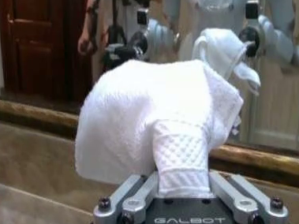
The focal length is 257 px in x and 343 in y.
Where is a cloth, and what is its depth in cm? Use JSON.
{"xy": [158, 121], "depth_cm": 17.9}
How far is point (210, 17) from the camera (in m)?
0.964
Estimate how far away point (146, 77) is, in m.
0.203
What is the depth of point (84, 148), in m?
0.212
